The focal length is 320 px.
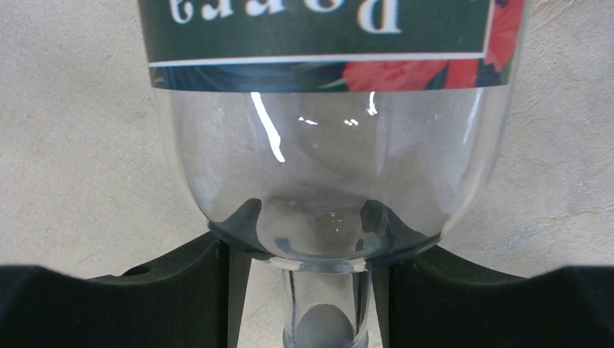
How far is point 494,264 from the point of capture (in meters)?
0.153

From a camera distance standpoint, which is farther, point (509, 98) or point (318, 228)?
point (509, 98)

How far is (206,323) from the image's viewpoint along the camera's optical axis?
3.21 inches

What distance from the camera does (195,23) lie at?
0.227 feet

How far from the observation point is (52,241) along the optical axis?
0.190 meters

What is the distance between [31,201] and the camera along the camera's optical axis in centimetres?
18.2

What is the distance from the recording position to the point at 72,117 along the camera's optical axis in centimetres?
15.9

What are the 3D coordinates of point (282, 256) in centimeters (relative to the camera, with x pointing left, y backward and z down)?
(0.9, -9.2, 2.2)

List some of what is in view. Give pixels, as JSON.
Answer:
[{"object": "shoulder", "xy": [326, 145]}]

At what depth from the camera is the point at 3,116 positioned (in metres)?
0.165

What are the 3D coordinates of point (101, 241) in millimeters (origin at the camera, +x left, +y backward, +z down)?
(125, -184, 37)

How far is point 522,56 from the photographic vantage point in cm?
12.1

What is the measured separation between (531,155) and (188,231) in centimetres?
17.1

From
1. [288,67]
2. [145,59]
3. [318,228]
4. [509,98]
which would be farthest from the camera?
[145,59]

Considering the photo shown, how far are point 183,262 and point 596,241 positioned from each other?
0.174 m

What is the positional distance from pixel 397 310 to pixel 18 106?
8.11 inches

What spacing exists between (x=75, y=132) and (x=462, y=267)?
7.36 inches

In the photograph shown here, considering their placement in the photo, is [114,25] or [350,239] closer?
[350,239]
